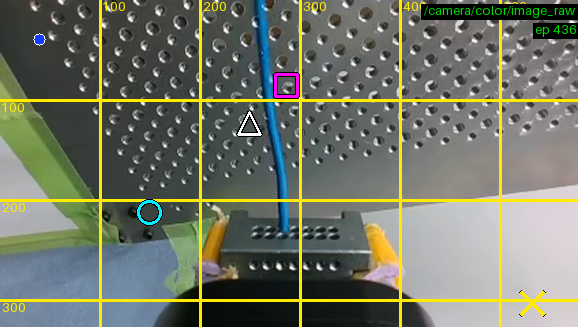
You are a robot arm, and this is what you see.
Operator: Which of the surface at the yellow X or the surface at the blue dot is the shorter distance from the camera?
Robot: the surface at the blue dot
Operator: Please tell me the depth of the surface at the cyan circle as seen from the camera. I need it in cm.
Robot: around 38.7cm
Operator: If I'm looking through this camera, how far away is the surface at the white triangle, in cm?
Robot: around 32.2cm
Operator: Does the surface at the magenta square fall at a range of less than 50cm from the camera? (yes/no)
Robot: yes
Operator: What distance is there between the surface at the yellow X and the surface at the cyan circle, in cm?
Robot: around 44.5cm
